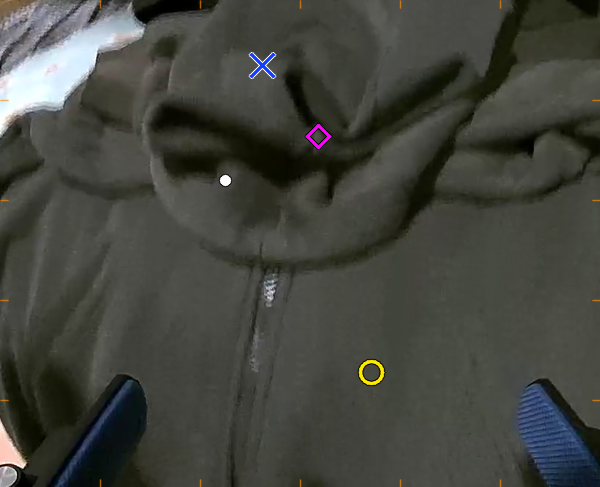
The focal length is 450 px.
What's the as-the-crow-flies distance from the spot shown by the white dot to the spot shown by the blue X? about 6.6 cm
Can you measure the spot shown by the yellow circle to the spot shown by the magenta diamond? about 12.6 cm
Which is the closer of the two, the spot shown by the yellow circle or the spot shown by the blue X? the spot shown by the yellow circle
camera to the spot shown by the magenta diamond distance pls about 24.0 cm
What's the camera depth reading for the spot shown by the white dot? about 24.5 cm
